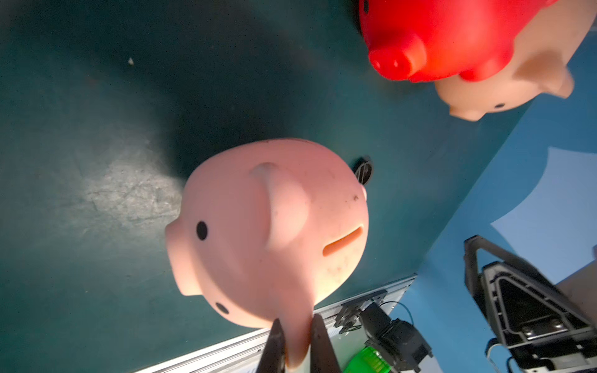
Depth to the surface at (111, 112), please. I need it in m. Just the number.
0.117
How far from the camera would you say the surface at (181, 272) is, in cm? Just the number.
10.8
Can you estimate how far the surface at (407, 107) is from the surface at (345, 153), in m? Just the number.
0.104
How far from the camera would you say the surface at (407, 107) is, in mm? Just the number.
261
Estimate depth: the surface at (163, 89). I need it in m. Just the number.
0.124
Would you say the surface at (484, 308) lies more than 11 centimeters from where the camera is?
yes
